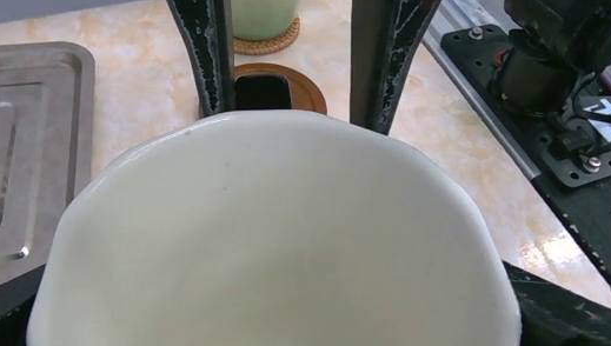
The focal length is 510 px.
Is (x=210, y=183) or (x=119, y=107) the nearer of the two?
(x=210, y=183)

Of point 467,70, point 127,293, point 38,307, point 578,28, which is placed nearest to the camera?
point 38,307

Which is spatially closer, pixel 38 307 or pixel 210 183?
pixel 38 307

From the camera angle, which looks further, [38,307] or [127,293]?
[127,293]

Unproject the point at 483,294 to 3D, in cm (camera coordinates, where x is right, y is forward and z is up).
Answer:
(3.0, 8.9, -2.1)

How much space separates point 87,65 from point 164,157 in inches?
15.39

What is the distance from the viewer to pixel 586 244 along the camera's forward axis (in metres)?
0.396

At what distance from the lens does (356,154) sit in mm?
114

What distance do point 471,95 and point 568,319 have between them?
0.429m

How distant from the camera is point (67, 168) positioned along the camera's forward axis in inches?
15.23

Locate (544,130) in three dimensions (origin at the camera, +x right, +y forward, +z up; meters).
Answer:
(0.208, 0.455, 0.038)

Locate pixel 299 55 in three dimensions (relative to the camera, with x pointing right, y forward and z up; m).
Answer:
(-0.007, 0.495, 0.114)

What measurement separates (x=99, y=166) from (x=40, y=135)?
62 millimetres

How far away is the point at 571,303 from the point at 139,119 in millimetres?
390

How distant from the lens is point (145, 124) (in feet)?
1.390

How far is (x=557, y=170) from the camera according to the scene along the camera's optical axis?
16.88 inches

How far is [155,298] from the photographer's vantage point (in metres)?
0.113

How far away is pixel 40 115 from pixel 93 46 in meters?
0.095

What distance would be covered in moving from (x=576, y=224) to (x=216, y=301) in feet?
1.191

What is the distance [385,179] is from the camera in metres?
0.112

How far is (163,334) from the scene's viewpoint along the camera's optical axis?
11.8cm

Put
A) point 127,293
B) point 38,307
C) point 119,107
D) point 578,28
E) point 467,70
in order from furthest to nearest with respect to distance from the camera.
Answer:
point 467,70
point 119,107
point 578,28
point 127,293
point 38,307

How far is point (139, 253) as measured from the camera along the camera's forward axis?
0.348ft
